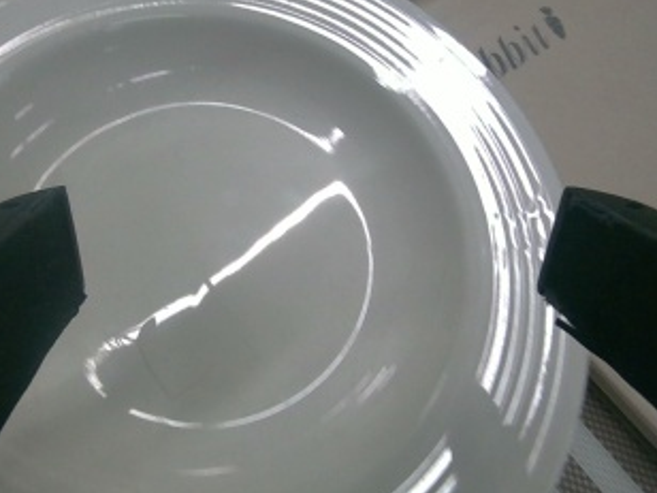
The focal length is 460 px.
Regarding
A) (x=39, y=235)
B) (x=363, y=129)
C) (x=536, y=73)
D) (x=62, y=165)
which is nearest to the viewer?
(x=39, y=235)

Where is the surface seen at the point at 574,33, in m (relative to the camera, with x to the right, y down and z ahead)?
(0.115, -0.101, 0.229)

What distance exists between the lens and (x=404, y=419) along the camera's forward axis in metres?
0.123

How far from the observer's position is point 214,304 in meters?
0.137

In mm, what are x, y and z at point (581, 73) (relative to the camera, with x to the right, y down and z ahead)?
(113, -78, 219)

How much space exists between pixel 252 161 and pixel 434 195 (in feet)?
0.201

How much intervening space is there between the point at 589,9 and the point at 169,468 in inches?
10.62

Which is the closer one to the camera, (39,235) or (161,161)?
(39,235)

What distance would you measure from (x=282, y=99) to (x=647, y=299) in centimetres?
12.8

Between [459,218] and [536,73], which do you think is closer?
[459,218]

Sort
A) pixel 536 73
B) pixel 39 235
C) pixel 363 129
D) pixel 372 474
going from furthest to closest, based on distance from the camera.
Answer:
pixel 536 73
pixel 363 129
pixel 372 474
pixel 39 235

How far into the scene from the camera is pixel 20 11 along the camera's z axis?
133 millimetres

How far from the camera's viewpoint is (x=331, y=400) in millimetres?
133

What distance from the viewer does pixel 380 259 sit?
0.502 ft

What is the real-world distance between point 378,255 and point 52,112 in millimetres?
115

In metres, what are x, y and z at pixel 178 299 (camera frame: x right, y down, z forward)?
(-0.045, 0.016, 0.135)

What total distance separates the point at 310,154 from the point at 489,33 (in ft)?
0.381

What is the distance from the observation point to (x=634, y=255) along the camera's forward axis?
7.3 centimetres

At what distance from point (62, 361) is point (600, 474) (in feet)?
0.540

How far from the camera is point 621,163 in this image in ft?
0.663

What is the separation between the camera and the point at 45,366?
119mm

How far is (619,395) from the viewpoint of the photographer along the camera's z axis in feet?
0.516
